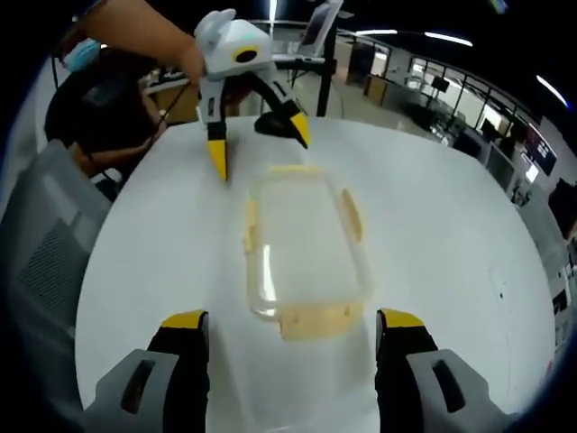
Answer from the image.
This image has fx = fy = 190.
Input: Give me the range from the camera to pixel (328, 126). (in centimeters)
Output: 39.3 centimeters, roughly.
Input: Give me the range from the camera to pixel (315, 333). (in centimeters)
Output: 13.2 centimeters, roughly.
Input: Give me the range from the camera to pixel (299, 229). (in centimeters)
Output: 19.8 centimeters, roughly.
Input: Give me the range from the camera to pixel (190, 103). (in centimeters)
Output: 123.9 centimeters, roughly.
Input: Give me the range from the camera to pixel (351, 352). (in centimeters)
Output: 12.3 centimeters, roughly.
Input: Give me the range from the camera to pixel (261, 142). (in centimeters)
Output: 31.2 centimeters, roughly.
